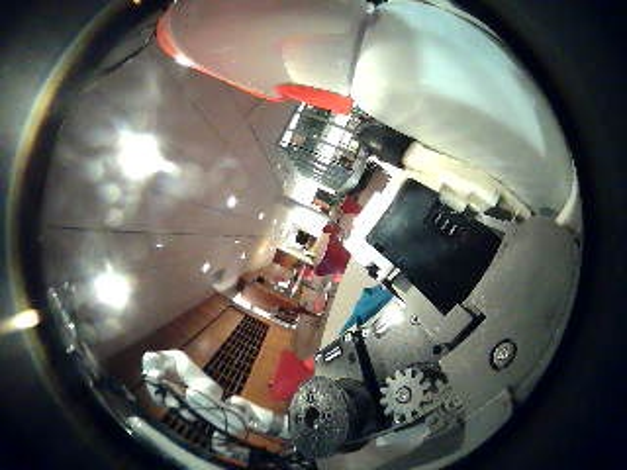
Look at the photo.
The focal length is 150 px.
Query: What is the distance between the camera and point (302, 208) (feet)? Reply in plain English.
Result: Looks like 17.9 feet.
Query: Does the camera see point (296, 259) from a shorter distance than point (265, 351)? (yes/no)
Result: No
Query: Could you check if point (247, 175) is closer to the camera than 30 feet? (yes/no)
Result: Yes
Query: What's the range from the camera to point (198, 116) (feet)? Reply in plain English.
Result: 4.4 feet, roughly.
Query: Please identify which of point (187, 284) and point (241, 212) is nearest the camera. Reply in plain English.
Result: Point (187, 284).
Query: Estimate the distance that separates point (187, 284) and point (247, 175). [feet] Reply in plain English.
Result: It's about 9.3 feet.
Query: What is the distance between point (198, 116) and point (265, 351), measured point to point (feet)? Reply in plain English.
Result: Close to 15.7 feet.
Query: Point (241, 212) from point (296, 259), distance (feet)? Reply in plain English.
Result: Looks like 9.3 feet.
